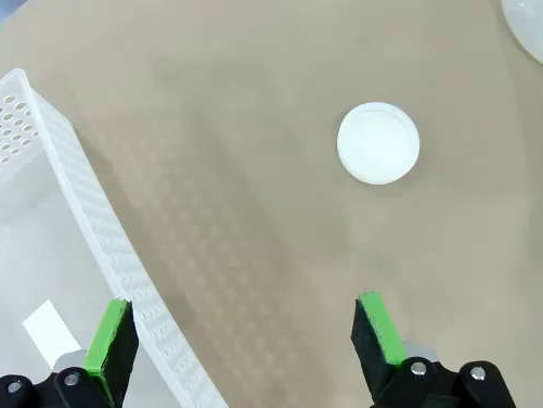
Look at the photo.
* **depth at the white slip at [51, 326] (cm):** 24.7
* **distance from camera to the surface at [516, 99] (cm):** 25.4
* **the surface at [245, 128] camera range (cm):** 25.8
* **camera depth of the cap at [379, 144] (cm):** 24.4
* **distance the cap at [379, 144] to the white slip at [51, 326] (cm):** 26.3
